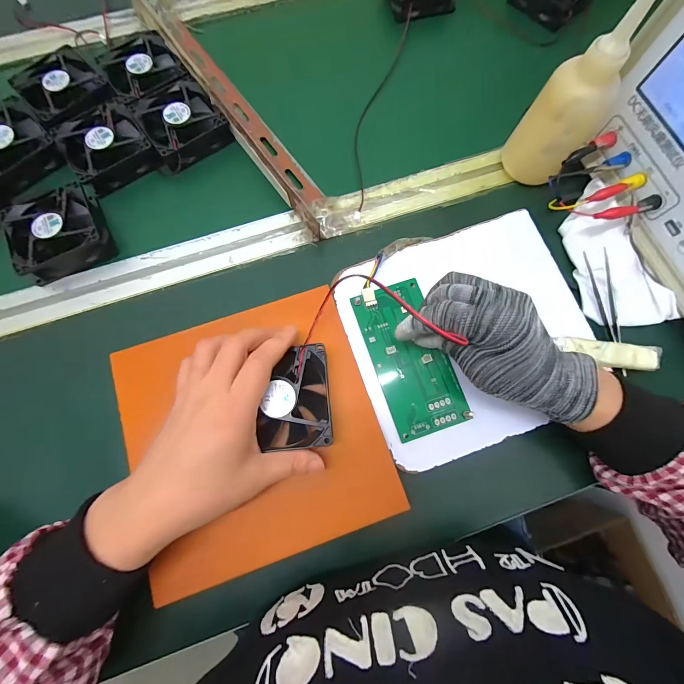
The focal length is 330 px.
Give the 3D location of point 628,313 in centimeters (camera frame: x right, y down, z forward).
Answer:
(26.7, -2.6, 30.6)

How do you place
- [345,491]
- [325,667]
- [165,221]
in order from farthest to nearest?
[165,221], [345,491], [325,667]

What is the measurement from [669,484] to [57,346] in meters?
0.653

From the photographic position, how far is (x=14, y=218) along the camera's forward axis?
0.321 meters

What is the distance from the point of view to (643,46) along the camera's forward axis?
270 millimetres

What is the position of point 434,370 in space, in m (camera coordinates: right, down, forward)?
(0.081, 0.025, 0.286)

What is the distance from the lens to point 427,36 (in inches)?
17.34

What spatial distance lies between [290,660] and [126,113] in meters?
0.497

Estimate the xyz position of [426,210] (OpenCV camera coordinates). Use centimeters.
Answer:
(9.0, -13.9, 34.7)

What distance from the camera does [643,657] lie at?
17.8cm

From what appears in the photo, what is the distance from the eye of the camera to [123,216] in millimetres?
353

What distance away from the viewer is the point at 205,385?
226 millimetres

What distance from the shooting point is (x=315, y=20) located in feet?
1.439

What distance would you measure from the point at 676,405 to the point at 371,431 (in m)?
0.225

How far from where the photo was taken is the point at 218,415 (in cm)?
21.3

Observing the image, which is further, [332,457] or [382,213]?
[382,213]

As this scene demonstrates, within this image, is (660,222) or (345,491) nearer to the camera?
(345,491)

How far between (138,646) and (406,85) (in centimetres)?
68.8

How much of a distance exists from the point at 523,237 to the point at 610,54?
14.0 cm

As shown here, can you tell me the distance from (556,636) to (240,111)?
1.705 ft

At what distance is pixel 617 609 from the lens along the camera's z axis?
193 mm

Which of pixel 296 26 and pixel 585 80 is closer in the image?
pixel 585 80

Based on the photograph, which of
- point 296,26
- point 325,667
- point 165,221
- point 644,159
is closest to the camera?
point 325,667
